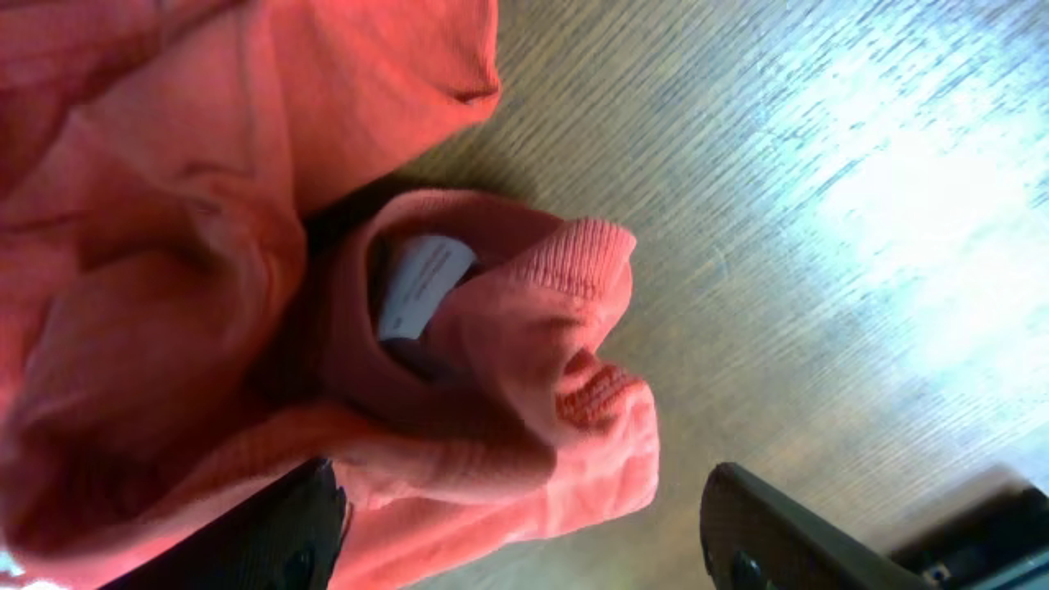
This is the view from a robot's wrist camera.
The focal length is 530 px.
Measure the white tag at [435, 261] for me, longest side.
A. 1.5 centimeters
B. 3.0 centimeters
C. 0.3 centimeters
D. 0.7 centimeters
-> B
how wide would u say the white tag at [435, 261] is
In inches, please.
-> 0.6 inches
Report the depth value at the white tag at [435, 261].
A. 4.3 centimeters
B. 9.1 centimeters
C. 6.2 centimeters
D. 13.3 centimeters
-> D
